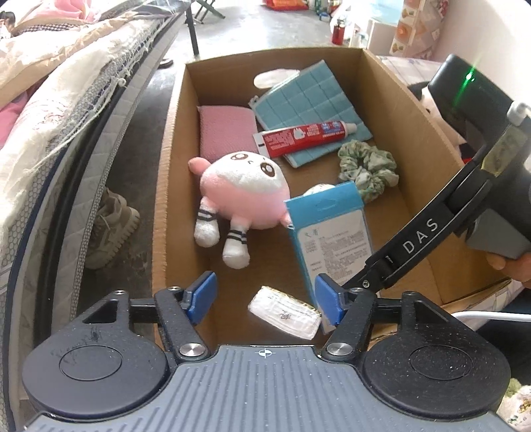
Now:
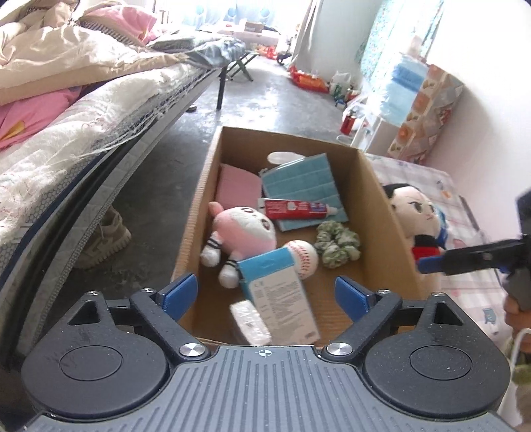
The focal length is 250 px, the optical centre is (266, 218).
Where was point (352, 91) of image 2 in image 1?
[333, 2]
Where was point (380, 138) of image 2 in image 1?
[377, 40]
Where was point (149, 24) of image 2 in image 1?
[86, 0]
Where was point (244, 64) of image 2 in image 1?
[210, 4]
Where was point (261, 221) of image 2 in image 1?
[261, 167]
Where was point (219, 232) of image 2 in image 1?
[209, 197]
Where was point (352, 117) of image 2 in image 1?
[341, 26]
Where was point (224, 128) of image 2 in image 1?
[188, 65]
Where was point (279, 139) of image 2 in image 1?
[261, 58]
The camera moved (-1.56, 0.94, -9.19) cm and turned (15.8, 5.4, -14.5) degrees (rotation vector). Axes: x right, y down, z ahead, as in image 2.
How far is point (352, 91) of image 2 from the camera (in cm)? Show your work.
In image 1: (333, 2)
Lens distortion: too large to triangulate
Estimated depth ≈ 210.8 cm
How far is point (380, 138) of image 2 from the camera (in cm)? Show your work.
In image 1: (377, 40)
Lens distortion: too large to triangulate
Estimated depth ≈ 121.3 cm
